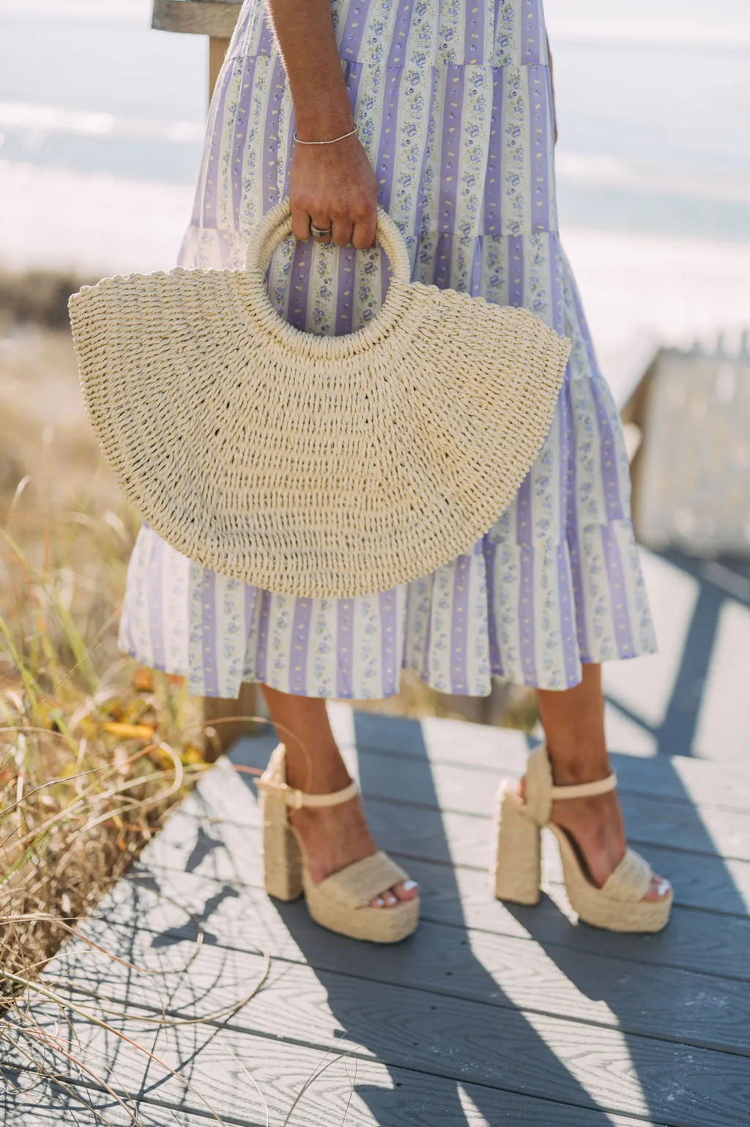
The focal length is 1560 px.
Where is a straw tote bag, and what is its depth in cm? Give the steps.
Position in the image: (313, 419)
Edge pixels: (83, 392), (540, 443)
Apparent span = sqrt((540 - 83)^2 + (443 - 392)^2) = 460 px
True span: about 39.8 cm
Depth = focal length * true span / apparent span = 1560 * 39.8 / 460 = 135.0 cm
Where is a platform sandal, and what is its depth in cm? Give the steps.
Position in the image: (340, 886)
Edge pixels: (258, 780), (396, 942)
Apparent span = sqrt((396 - 258)^2 + (942 - 780)^2) = 213 px
True span: about 20.7 cm
Depth = focal length * true span / apparent span = 1560 * 20.7 / 213 = 151.6 cm
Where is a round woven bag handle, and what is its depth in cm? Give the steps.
Position in the image: (283, 229)
Edge pixels: (250, 234), (405, 247)
Apparent span = sqrt((405 - 250)^2 + (247 - 234)^2) = 156 px
True span: about 13.2 cm
Depth = focal length * true span / apparent span = 1560 * 13.2 / 156 = 132.0 cm
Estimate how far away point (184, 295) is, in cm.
135.3
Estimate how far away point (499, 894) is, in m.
1.573
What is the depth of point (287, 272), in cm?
139.0
